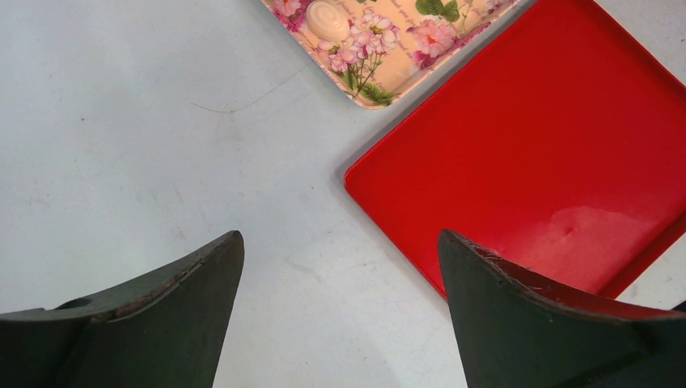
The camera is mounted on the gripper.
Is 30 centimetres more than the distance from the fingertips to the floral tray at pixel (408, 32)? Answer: yes
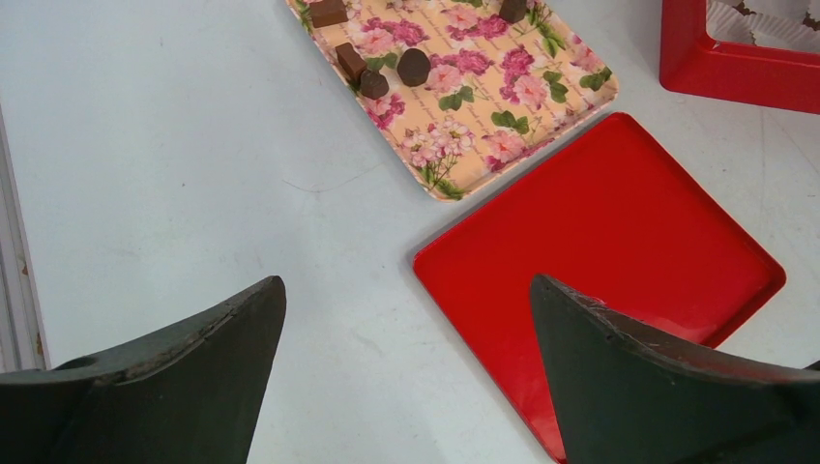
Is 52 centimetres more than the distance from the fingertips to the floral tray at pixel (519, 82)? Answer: yes
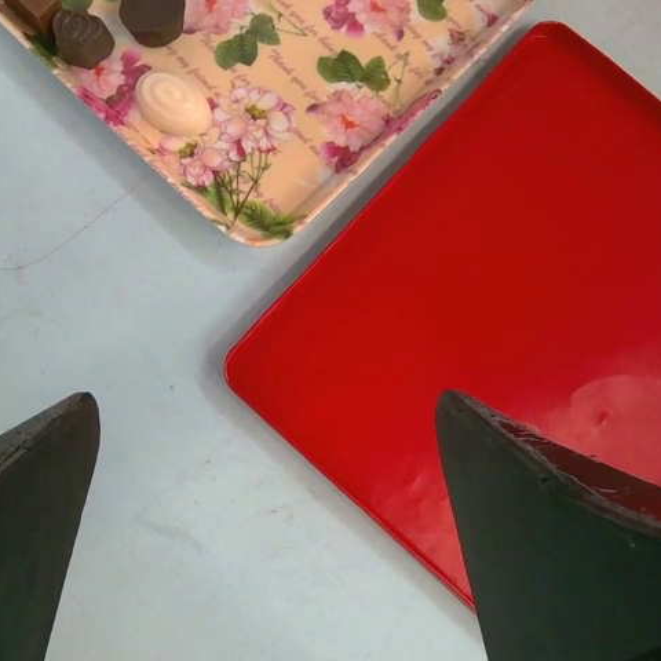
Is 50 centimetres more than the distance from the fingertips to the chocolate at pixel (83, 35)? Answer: yes
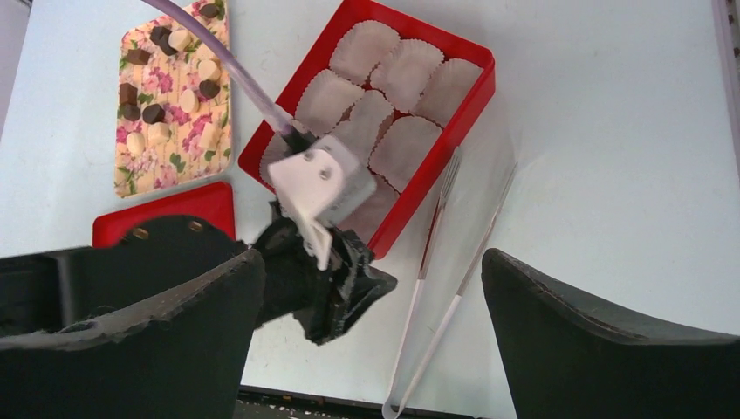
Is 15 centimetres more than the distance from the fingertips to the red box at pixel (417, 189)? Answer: no
